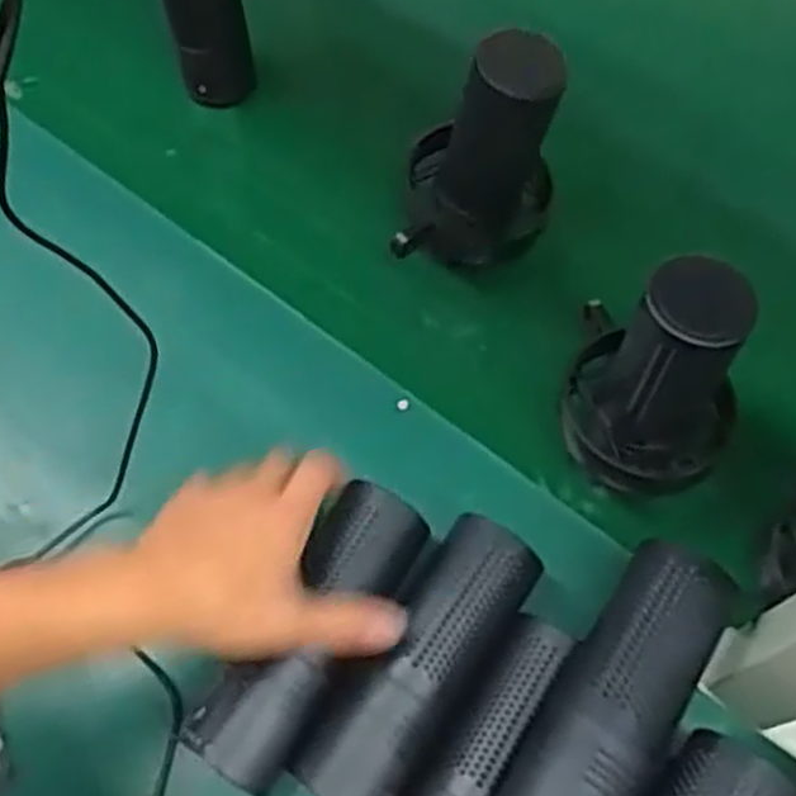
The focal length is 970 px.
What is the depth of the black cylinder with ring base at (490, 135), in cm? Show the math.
Edges: (512, 28), (461, 270)
Real size ≈ 14.9 cm
Apparent size = √((512 - 461)² + (270 - 28)²) = 247 px
Depth = focal length · real size / apparent size = 970 · 14.9 / 247 = 58.5 cm
